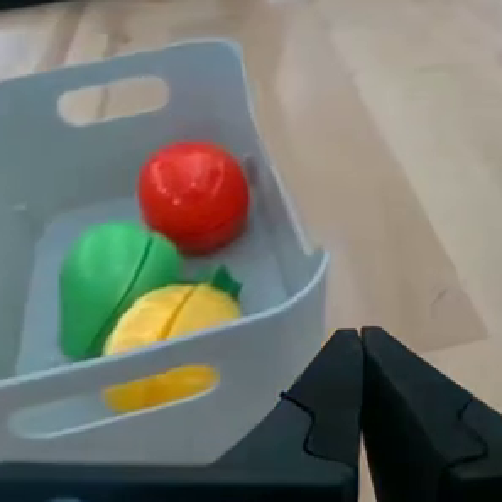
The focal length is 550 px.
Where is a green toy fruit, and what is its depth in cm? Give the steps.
Location: (122, 262)
Edges: (61, 323), (155, 233)
Size in pixels = sqrt((155 - 61)^2 + (323 - 233)^2) = 130 px
Physical size ≈ 5.0 cm
Depth = focal length * physical size / size in pixels = 550 * 5.0 / 130 = 21.2 cm
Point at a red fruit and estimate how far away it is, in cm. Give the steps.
Location: (193, 185)
Edges: (194, 142), (194, 254)
Size in pixels = 254 - 142 = 112 px
Physical size ≈ 5.2 cm
Depth = focal length * physical size / size in pixels = 550 * 5.2 / 112 = 25.5 cm
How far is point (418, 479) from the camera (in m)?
0.067
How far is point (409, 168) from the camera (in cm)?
30.5
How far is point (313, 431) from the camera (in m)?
0.064
